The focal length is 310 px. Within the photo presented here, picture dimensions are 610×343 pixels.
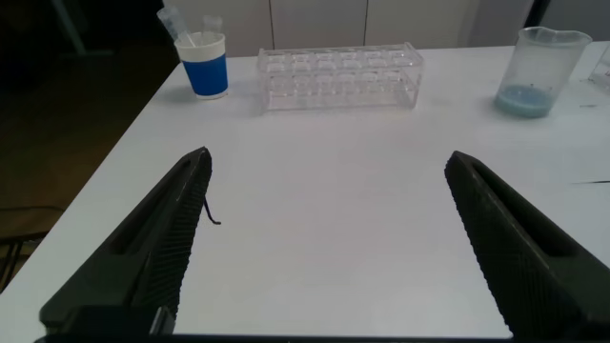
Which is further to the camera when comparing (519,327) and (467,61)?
(467,61)

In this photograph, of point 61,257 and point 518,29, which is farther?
point 518,29

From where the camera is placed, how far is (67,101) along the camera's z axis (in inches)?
88.25

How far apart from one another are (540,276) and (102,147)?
6.951ft

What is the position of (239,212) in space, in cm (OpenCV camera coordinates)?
(-6.3, 4.5, 32.6)

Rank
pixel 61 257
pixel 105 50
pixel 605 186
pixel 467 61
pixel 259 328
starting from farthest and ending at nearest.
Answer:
pixel 105 50
pixel 467 61
pixel 605 186
pixel 61 257
pixel 259 328

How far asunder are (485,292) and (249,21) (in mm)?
1259

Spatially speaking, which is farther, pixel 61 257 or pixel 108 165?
pixel 108 165

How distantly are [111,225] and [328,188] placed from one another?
0.767ft

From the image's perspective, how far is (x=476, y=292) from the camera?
0.825 ft

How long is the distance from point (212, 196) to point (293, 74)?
0.216 meters

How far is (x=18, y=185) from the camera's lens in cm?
158.2

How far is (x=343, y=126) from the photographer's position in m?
0.441

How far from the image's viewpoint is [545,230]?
7.8 centimetres

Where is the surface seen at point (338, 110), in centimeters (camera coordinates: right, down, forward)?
(6.0, -9.0, 47.1)

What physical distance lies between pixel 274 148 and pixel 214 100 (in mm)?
177

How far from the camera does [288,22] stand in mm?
1263

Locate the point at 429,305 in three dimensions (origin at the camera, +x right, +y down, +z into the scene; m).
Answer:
(0.104, 0.108, 0.245)

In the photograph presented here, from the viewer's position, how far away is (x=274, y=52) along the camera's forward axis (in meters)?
0.486

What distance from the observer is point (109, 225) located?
321 millimetres

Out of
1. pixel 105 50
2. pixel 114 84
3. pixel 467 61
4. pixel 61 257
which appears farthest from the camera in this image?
pixel 105 50

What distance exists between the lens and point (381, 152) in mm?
392

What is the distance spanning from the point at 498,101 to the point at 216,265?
1.493 ft
